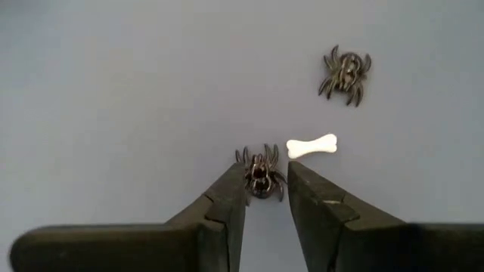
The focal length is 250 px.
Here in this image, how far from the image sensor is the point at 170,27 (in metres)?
0.139

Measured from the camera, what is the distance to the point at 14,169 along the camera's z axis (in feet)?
0.442

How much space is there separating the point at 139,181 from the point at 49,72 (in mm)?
83

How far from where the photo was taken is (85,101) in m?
0.136

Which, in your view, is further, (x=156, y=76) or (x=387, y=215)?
(x=156, y=76)

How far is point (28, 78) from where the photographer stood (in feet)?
0.460

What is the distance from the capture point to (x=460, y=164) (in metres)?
0.123

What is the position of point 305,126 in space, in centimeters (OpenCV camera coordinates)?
(3.4, -0.5, 12.9)

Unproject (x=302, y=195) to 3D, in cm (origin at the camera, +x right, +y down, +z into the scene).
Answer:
(2.1, 2.1, 8.4)

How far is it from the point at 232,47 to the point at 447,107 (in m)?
0.117

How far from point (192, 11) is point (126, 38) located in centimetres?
4.1

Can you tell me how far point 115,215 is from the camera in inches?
5.06

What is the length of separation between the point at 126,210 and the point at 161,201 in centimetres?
2.0

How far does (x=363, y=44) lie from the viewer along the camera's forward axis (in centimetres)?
13.2

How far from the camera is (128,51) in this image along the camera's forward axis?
138mm

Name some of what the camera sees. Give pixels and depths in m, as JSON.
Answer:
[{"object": "white bone", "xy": [311, 146], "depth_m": 0.126}, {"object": "black spider", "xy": [259, 172], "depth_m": 0.125}]
